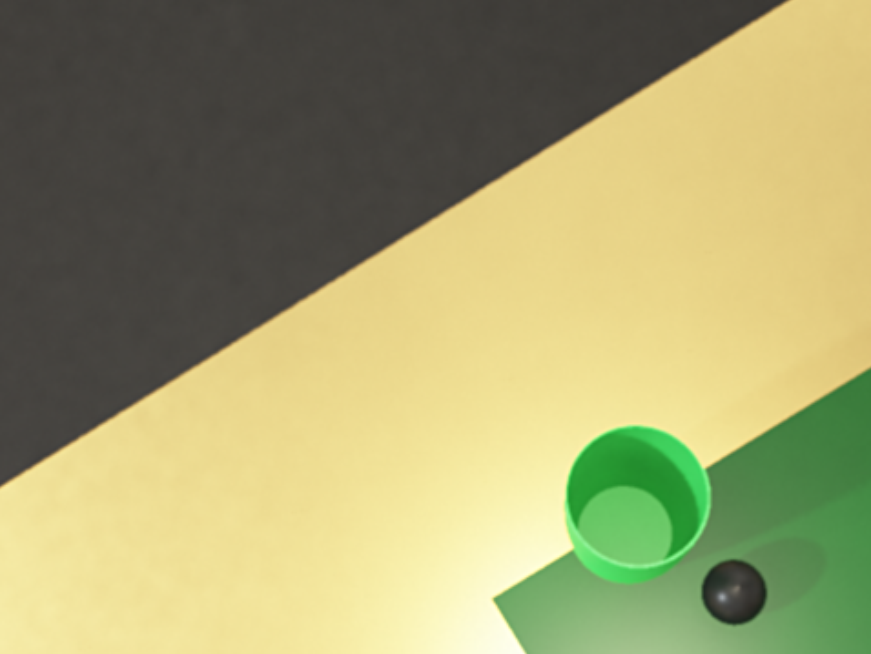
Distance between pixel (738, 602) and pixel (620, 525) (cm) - 9.4 cm
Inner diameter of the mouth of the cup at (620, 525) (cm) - 8.1 cm
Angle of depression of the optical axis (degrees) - 73°
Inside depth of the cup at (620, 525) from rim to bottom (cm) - 12.0 cm
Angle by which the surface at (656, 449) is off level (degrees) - 88°
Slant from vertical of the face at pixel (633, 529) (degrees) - 90°
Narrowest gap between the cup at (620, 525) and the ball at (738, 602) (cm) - 2.2 cm
